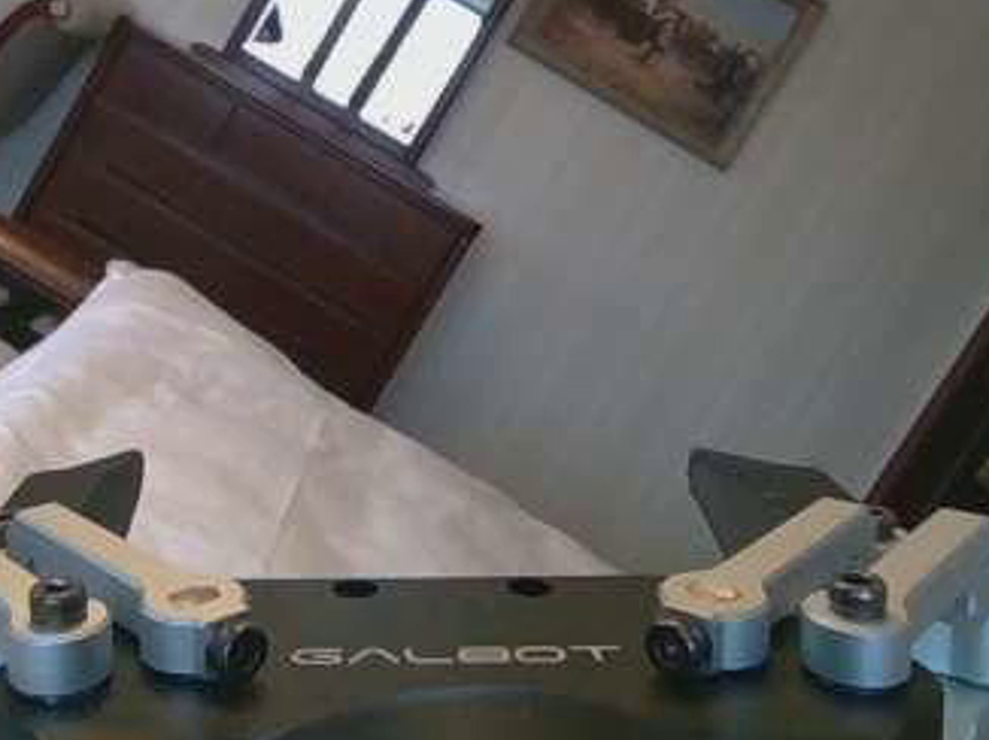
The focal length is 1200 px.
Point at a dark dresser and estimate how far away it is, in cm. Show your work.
Position in the image: (183, 171)
Edges: (74, 113), (428, 307)
Size in the image = sqrt((428 - 74)**2 + (307 - 113)**2) = 404 px
True size ~ 110.8 cm
Distance from the camera = focal length * true size / size in the image = 1200 * 110.8 / 404 = 329.1 cm
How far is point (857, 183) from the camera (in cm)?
369.5
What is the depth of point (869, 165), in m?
3.689
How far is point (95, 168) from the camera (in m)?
3.301
